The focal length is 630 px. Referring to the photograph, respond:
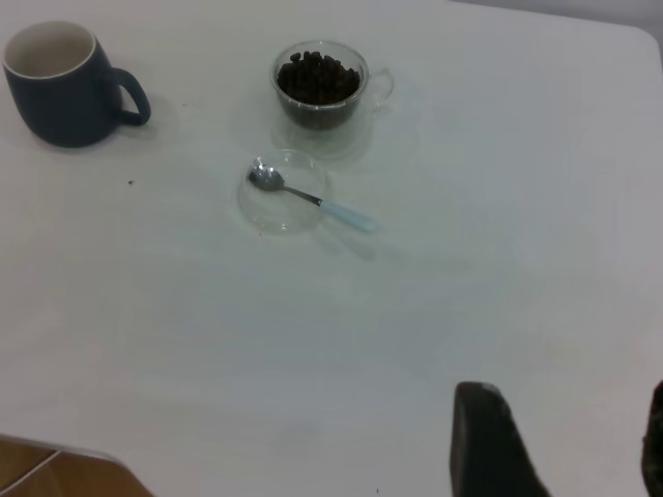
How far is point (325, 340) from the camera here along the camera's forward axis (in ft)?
1.645

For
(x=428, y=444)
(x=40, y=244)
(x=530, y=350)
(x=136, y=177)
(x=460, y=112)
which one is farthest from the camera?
(x=460, y=112)

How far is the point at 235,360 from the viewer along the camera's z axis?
49.0 cm

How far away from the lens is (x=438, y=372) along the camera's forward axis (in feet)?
1.605

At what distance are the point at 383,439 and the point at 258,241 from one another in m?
0.199

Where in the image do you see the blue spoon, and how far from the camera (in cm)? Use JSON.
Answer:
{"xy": [312, 200], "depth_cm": 57.5}

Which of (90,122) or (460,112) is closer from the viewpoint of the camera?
(90,122)

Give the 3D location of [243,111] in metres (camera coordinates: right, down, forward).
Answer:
(-0.082, -0.144, 0.633)

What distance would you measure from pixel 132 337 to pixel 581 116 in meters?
0.479

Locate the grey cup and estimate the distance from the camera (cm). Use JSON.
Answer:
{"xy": [62, 93], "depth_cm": 54.0}

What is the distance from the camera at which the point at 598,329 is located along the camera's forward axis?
1.683 ft

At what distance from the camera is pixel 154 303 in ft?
1.691

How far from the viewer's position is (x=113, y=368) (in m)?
0.485

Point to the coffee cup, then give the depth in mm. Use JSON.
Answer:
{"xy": [322, 87], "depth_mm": 558}

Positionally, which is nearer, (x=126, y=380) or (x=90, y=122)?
(x=126, y=380)

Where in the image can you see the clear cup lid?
(271, 212)

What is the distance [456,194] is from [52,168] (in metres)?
0.375

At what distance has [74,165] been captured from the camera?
23.27 inches

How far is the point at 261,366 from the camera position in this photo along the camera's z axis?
1.602 ft

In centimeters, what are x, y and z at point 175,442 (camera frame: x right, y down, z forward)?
(-10.8, 13.6, 45.6)

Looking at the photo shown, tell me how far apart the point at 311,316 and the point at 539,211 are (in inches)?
9.16
